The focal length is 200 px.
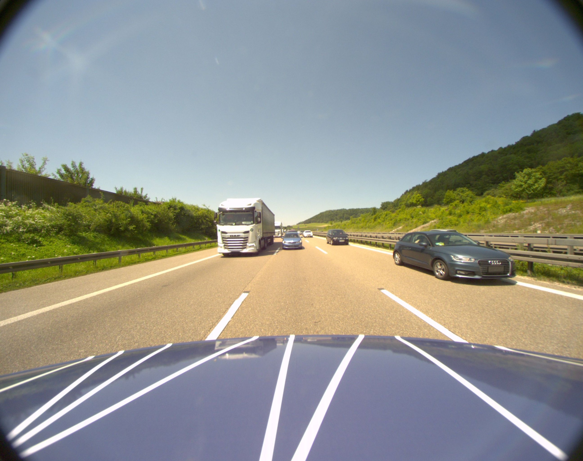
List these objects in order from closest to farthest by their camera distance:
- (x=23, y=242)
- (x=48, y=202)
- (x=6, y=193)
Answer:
(x=23, y=242), (x=6, y=193), (x=48, y=202)

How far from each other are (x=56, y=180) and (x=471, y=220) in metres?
55.7

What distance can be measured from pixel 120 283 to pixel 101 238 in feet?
31.5

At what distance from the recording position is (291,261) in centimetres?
1134

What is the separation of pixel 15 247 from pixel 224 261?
9144 millimetres

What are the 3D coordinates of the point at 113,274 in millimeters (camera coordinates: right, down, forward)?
(-7724, 1793, 8801)

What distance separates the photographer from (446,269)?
5902mm

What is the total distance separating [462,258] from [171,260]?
48.0 feet

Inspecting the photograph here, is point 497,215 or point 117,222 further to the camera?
point 497,215

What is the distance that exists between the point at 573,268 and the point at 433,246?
315 centimetres

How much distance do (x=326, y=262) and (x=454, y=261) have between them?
5655mm

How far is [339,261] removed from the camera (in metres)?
10.7

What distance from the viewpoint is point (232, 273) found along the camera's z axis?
8457 millimetres

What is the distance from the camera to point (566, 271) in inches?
210

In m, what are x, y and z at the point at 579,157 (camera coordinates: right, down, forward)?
(89.34, -23.48, 63.79)

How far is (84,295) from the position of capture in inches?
229

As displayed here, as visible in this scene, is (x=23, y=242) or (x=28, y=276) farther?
(x=23, y=242)

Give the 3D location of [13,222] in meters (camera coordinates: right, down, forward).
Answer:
(-13.68, -0.50, 10.02)

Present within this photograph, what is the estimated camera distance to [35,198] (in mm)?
13218

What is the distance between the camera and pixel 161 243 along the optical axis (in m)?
18.8

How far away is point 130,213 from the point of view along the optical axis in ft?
51.3

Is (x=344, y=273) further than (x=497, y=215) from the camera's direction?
No

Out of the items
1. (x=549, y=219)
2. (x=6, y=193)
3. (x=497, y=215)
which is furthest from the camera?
(x=497, y=215)
